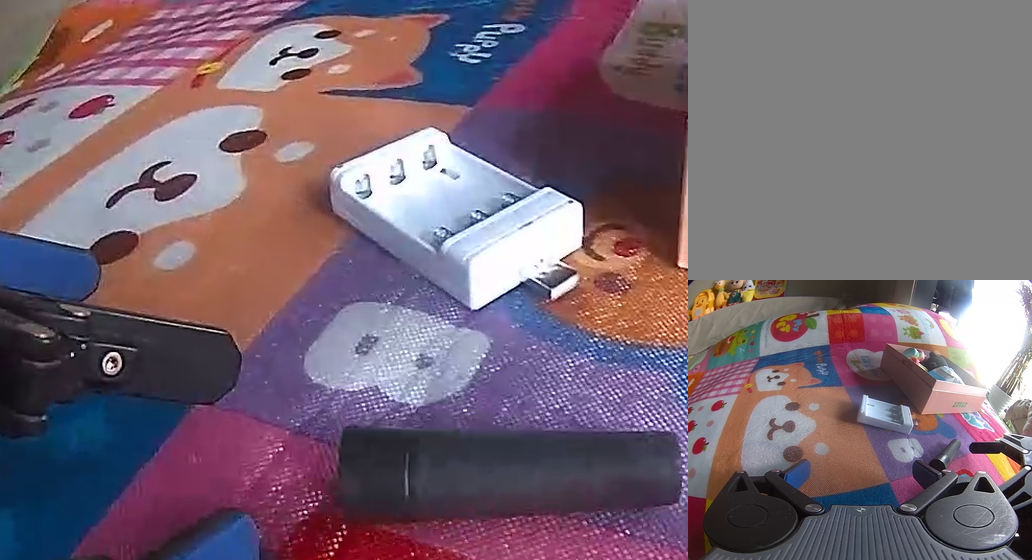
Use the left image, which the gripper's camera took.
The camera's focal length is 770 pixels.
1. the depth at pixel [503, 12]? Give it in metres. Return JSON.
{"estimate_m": 0.453}
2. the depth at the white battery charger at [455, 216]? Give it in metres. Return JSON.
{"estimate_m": 0.253}
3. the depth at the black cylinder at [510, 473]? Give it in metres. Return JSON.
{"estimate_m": 0.142}
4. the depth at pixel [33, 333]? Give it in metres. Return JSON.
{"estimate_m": 0.127}
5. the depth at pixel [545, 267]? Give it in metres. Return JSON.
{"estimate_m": 0.235}
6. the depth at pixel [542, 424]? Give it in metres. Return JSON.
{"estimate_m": 0.190}
